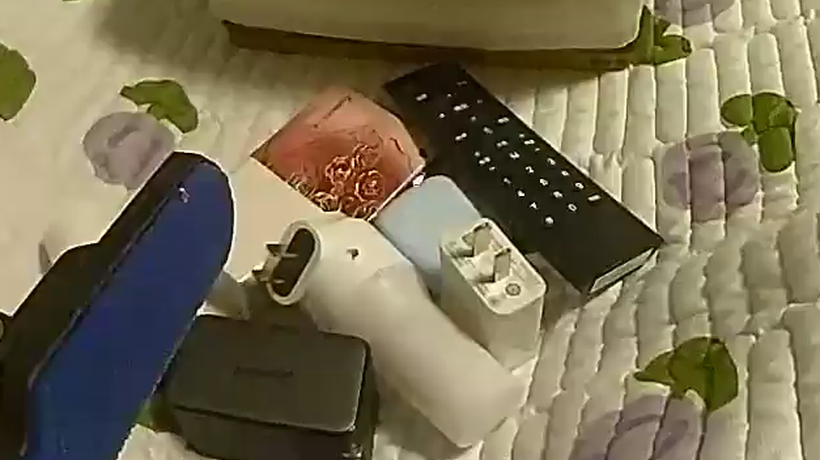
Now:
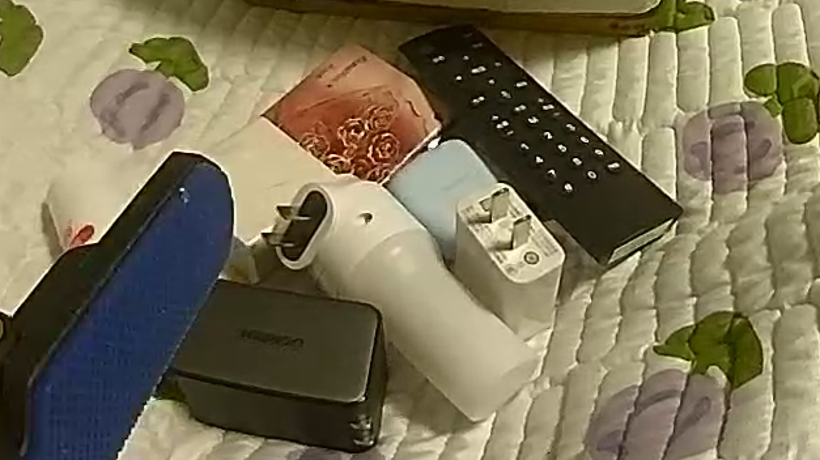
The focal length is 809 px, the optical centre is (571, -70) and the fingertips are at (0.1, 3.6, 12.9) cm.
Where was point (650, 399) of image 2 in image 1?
[630, 423]
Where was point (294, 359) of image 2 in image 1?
[287, 391]
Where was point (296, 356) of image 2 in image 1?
[288, 388]
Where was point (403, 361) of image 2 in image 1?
[392, 391]
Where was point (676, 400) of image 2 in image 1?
[655, 424]
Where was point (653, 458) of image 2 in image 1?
out of view
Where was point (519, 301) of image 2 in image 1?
[503, 331]
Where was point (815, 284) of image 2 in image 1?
[789, 309]
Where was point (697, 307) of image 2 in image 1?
[676, 334]
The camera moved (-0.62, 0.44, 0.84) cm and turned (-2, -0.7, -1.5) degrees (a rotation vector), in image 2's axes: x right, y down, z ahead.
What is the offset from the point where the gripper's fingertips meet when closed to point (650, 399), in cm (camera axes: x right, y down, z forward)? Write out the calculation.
In image 1: (630, 423)
Lens distortion: too large to triangulate
Depth: about 20.5 cm
Right of the camera: about 2.3 cm
Down from the camera: about 13.6 cm
Offset = (right, down, depth) - fingertips = (2.3, 13.6, 20.5) - (0.1, 3.6, 12.9) = (2.2, 10.0, 7.6) cm
Between the fingers? no
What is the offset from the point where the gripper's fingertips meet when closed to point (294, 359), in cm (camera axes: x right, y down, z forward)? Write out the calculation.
In image 1: (287, 391)
Lens distortion: too large to triangulate
Depth: about 21.5 cm
Right of the camera: about -8.6 cm
Down from the camera: about 13.4 cm
Offset = (right, down, depth) - fingertips = (-8.6, 13.4, 21.5) - (0.1, 3.6, 12.9) = (-8.7, 9.8, 8.6) cm
Between the fingers? no
